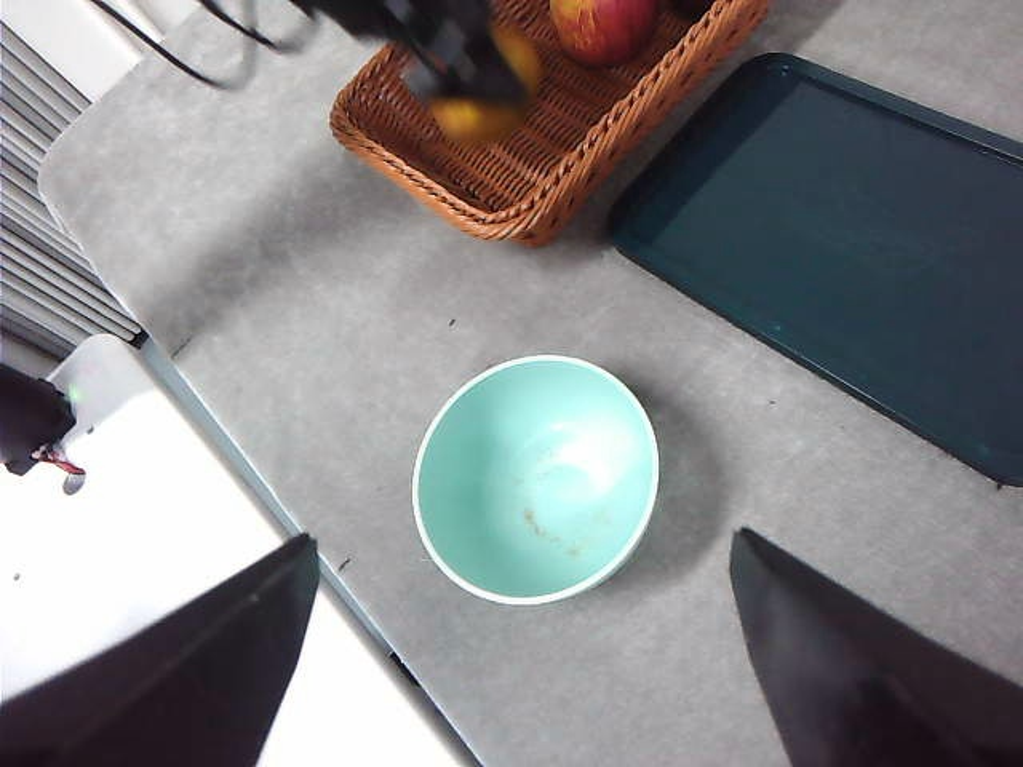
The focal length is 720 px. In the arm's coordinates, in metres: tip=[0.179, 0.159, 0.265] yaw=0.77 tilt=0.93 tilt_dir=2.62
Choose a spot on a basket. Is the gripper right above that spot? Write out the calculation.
Basket: pixel (544, 144)
Where the gripper would land: (708, 697)
Offset right in the image ≈ -0.065 m
Offset up in the image ≈ 0.338 m
Image right, in the arm's axes = (cos(yaw), sin(yaw)) = (cos(0.77), sin(0.77)) = (0.718, 0.696)
Image up, in the arm's axes = (-sin(yaw), cos(yaw)) = (-0.696, 0.718)
Move = offset right × image right + offset up × image up = -0.065 × (0.718, 0.696) + 0.338 × (-0.696, 0.718) = (-0.282, 0.197) m
Target = tip + move = (0.179, 0.159) + (-0.282, 0.197) = (-0.103, 0.356) m
Length of the move = √((-0.282)² + 0.197²) = 0.344 m
Lined up (within 0.02 m)? 0.344 ≥ 0.02, so no
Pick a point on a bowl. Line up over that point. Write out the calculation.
Bowl: pixel (536, 481)
Where the gripper would land: (708, 697)
Offset right in the image ≈ -0.077 m
Offset up in the image ≈ 0.108 m
Image right, in the arm's axes = (cos(yaw), sin(yaw)) = (cos(0.77), sin(0.77)) = (0.718, 0.696)
Image up, in the arm's axes = (-sin(yaw), cos(yaw)) = (-0.696, 0.718)
Move = offset right × image right + offset up × image up = -0.077 × (0.718, 0.696) + 0.108 × (-0.696, 0.718) = (-0.130, 0.024) m
Target = tip + move = (0.179, 0.159) + (-0.130, 0.024) = (0.049, 0.183) m
Length of the move = √((-0.130)² + 0.024²) = 0.132 m
Lined up already (within 0.02 m)? 0.132 ≥ 0.02, so no
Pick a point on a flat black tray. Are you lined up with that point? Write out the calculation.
Flat black tray: pixel (847, 240)
Where the gripper would land: (708, 697)
Offset right in the image ≈ 0.101 m
Offset up in the image ≈ 0.224 m
Image right, in the arm's axes = (cos(yaw), sin(yaw)) = (cos(0.77), sin(0.77)) = (0.718, 0.696)
Image up, in the arm's axes = (-sin(yaw), cos(yaw)) = (-0.696, 0.718)
Move = offset right × image right + offset up × image up = 0.101 × (0.718, 0.696) + 0.224 × (-0.696, 0.718) = (-0.083, 0.231) m
Target = tip + move = (0.179, 0.159) + (-0.083, 0.231) = (0.096, 0.390) m
Length of the move = √((-0.083)² + 0.231²) = 0.245 m
Lined up (within 0.02 m)? 0.245 ≥ 0.02, so no
